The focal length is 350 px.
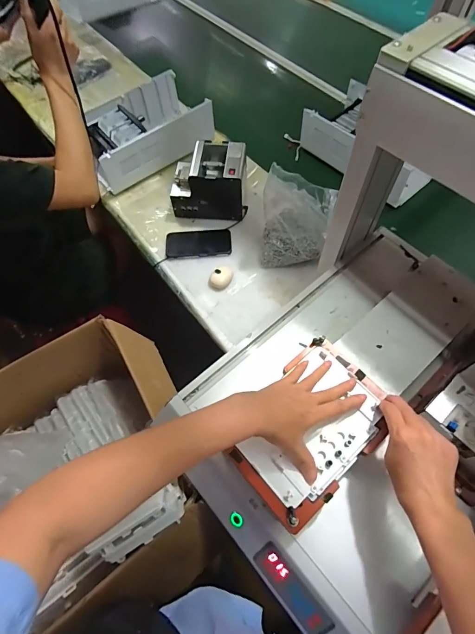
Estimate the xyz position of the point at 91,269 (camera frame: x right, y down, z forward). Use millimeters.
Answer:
(-494, -159, 1195)

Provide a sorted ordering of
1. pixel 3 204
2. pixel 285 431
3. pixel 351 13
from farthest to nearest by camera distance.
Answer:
1. pixel 351 13
2. pixel 3 204
3. pixel 285 431

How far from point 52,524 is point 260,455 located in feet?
0.821

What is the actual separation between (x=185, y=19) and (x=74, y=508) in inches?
82.52

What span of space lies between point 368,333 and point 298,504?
284 millimetres

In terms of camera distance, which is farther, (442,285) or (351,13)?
(351,13)

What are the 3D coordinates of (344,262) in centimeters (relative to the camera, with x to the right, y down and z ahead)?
(20.4, -10.3, 67.2)

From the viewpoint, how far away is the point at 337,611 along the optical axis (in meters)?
0.443

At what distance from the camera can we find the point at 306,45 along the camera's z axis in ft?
7.121

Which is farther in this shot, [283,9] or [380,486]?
[283,9]

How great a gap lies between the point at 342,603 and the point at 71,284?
109.6 cm

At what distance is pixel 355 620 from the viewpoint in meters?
0.436

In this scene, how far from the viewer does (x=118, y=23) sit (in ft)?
4.841

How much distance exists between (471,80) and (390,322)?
13.23 inches

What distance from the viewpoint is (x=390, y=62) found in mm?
374

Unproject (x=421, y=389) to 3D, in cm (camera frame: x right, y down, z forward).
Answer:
(28.8, 11.4, 55.4)

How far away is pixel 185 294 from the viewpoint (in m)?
0.842

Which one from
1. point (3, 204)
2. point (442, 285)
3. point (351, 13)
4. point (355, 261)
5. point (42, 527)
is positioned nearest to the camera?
point (42, 527)

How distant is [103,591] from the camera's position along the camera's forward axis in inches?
19.93

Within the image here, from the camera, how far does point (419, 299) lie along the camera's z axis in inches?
23.52

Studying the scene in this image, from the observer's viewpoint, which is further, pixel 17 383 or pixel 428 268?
pixel 17 383

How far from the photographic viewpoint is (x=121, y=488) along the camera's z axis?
1.042 ft

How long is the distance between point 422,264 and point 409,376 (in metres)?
0.219
